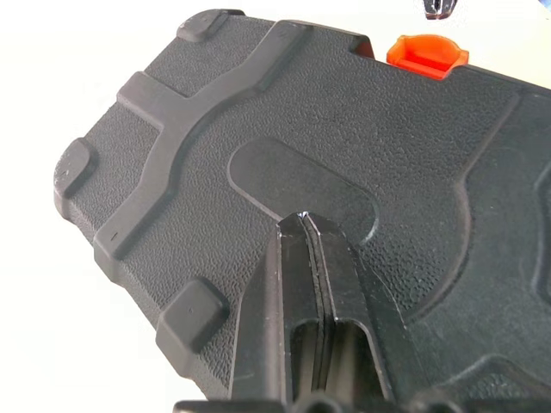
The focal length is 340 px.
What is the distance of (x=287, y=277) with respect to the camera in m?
0.07

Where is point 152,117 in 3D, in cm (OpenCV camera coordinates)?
(-6.0, -4.4, 16.7)

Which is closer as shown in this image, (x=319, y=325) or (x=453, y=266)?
(x=319, y=325)

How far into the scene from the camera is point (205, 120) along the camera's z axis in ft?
0.50

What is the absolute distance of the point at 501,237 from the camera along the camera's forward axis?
0.09m

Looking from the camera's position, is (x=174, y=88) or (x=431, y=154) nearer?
(x=431, y=154)

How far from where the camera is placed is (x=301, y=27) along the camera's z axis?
6.31 inches

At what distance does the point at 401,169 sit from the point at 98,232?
12.3 cm

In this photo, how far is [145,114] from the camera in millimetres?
171

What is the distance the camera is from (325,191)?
0.12 metres

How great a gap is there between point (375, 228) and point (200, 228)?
6.2 cm

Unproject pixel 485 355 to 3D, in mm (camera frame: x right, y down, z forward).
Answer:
(51, 36, 82)

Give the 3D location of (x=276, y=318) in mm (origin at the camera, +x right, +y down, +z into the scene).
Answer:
(0, 20, 61)

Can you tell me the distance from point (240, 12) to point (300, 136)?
0.11 metres

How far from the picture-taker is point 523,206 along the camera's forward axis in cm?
9.5

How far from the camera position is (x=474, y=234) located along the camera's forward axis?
96 mm

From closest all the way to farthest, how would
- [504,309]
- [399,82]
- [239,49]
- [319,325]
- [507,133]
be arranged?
[319,325], [504,309], [507,133], [399,82], [239,49]

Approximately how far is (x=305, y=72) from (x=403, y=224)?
0.272 feet

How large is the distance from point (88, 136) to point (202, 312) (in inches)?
5.16

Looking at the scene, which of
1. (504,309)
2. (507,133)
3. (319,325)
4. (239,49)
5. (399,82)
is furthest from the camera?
(239,49)

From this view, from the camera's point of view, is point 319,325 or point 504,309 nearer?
point 319,325

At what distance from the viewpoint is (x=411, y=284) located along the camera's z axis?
0.305ft

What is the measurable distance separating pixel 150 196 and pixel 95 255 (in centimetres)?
3.5
